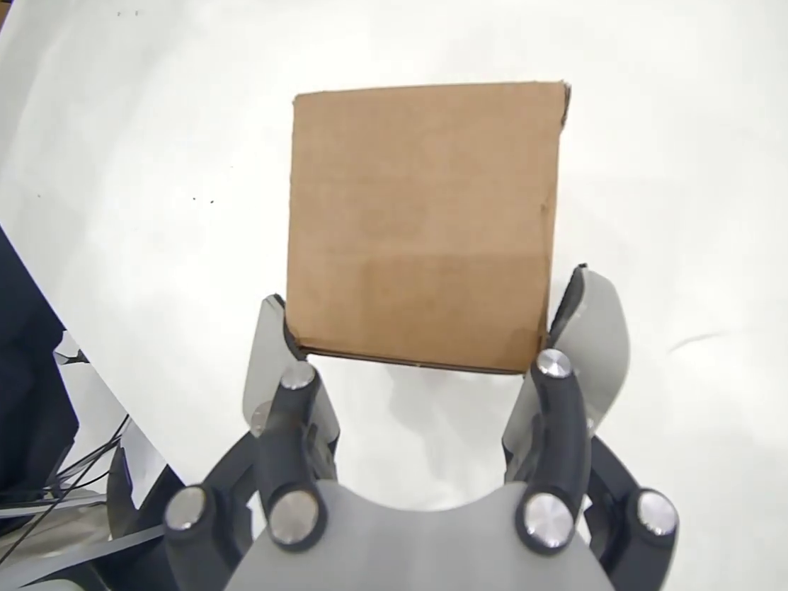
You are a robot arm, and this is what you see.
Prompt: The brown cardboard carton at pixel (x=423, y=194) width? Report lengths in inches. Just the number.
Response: 3.0

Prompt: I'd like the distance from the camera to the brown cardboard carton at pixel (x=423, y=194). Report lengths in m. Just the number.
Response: 0.095

